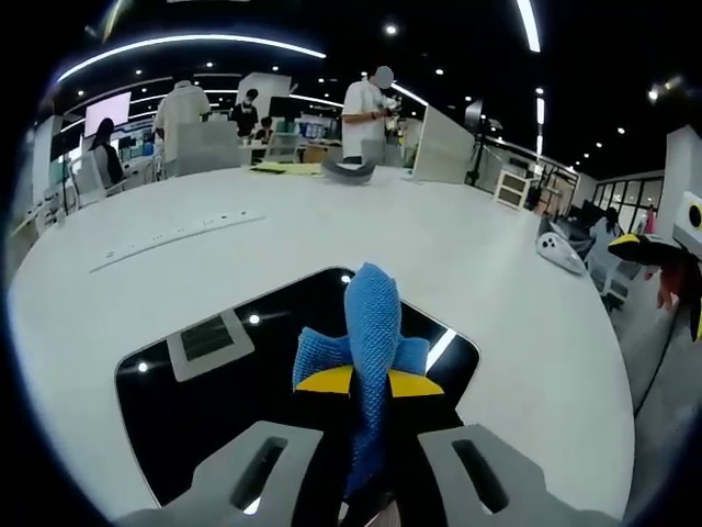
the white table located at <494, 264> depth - 32.3 cm
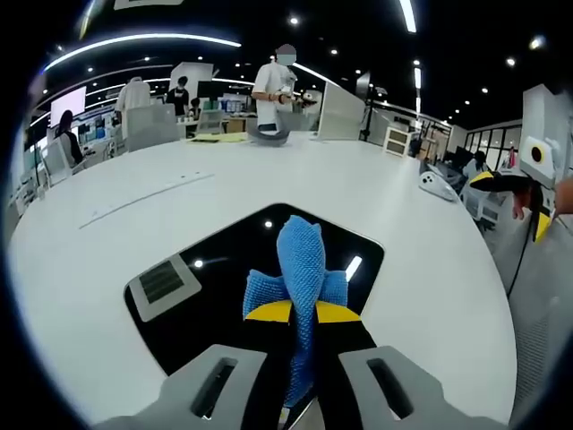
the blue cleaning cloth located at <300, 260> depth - 11.5 cm
